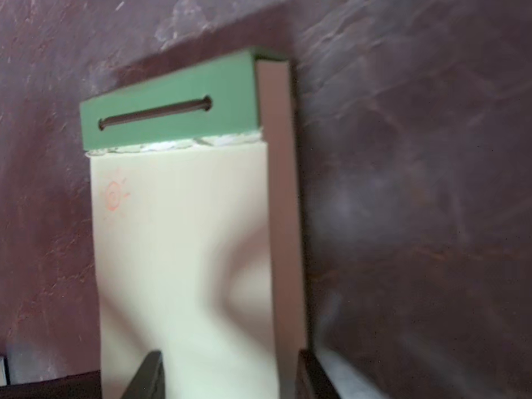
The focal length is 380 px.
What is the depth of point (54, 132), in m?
0.218
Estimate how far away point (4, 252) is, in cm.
28.9
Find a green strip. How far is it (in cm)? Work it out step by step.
Position in the image: (221, 79)
Opposite edges: (174, 72), (194, 138)
Size in pixels = √((194 − 174)² + (138 − 72)²) = 69 px
Real size ≈ 2.0 cm
Depth = focal length × real size ÷ size in pixels = 380 × 2.0 ÷ 69 = 11.0 cm
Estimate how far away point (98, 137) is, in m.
0.146
